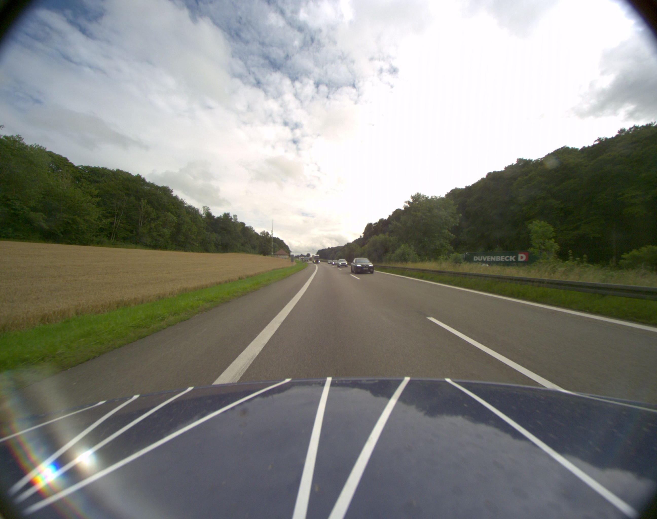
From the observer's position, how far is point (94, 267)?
22296 millimetres

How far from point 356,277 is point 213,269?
882 inches

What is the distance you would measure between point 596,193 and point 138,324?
78236mm

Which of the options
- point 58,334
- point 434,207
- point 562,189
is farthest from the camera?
point 562,189

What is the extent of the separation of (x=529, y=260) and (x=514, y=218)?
43.4m

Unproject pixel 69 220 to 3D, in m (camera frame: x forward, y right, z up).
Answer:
(51.61, -58.32, 9.26)

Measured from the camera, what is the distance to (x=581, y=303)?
658cm

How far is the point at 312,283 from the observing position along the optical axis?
652 inches

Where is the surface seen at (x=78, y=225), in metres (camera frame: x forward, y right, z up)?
(53.24, -57.94, 8.43)

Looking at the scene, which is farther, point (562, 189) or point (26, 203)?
point (562, 189)

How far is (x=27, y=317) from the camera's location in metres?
8.01

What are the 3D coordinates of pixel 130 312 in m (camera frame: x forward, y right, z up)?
(10.23, -8.83, -2.25)

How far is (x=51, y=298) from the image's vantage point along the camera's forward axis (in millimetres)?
10677

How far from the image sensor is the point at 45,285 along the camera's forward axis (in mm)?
13369

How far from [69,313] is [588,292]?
17.7 meters

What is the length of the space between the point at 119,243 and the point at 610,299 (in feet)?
304

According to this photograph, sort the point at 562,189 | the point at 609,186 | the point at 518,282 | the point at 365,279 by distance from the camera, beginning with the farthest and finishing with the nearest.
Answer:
the point at 562,189 → the point at 609,186 → the point at 365,279 → the point at 518,282

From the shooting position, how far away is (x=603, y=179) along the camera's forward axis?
5015 centimetres

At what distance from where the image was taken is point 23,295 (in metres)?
10.7

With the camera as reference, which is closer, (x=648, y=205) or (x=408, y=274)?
(x=408, y=274)

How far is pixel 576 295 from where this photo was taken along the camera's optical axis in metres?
6.78

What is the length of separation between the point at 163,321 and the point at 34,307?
8067 mm

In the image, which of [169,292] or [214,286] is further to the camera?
[214,286]
